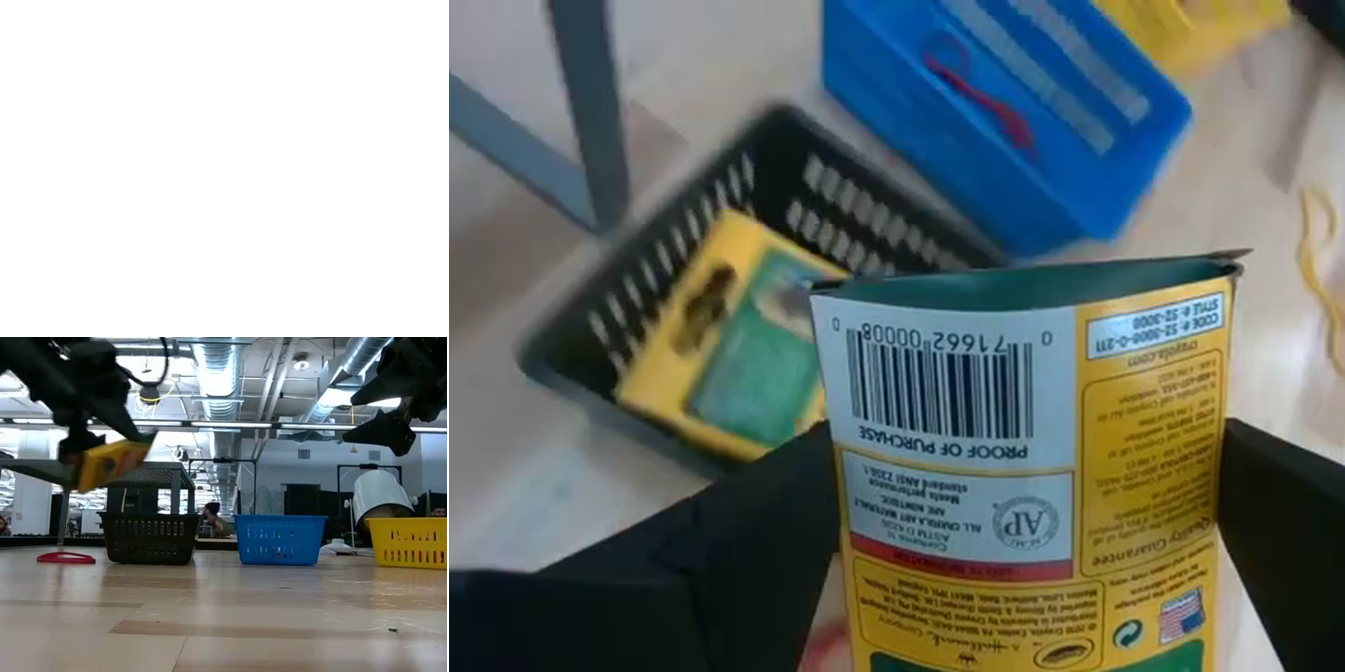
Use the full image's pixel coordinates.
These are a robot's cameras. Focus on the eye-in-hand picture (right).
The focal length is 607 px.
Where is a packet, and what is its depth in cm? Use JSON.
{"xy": [1030, 474], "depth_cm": 8.5}
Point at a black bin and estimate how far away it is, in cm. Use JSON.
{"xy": [733, 318], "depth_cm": 18.7}
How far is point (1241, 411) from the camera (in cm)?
32.0
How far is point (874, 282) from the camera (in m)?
0.088
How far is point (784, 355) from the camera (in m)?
0.190
